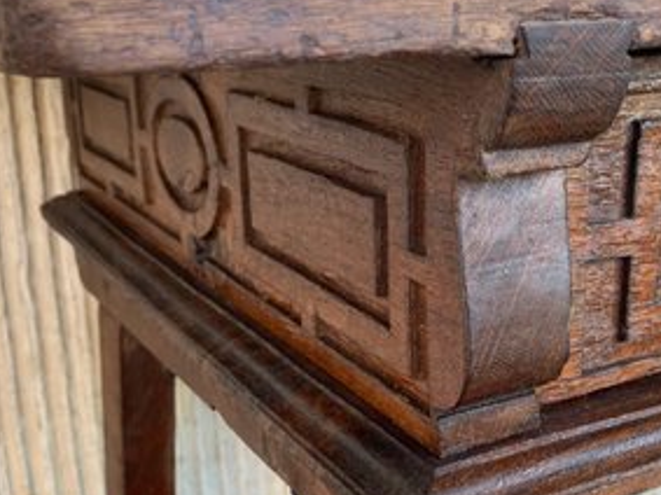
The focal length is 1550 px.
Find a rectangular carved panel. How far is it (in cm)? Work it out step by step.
Pixel: (272, 206)
Edge pixels: (75, 85), (421, 309)
Apparent span = √((421 - 75)² + (309 - 85)²) = 412 px
Physical span ≈ 22.6 cm
Distance from the camera = focal length × physical span / apparent span = 1550 × 22.6 / 412 = 85.0 cm
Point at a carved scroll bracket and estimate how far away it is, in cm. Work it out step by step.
Pixel: (531, 206)
Edge pixels: (489, 421), (568, 24)
Apparent span = √((568 - 489)² + (421 - 24)²) = 405 px
Physical span ≈ 18.9 cm
Distance from the camera = focal length × physical span / apparent span = 1550 × 18.9 / 405 = 72.3 cm
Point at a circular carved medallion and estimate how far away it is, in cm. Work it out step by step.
Pixel: (185, 150)
Edge pixels: (167, 75), (204, 234)
Apparent span = √((204 - 167)² + (234 - 75)²) = 163 px
Physical span ≈ 9.9 cm
Distance from the camera = focal length × physical span / apparent span = 1550 × 9.9 / 163 = 94.1 cm
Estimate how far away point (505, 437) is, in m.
0.77
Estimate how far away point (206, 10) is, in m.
0.63
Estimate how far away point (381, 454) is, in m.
0.77
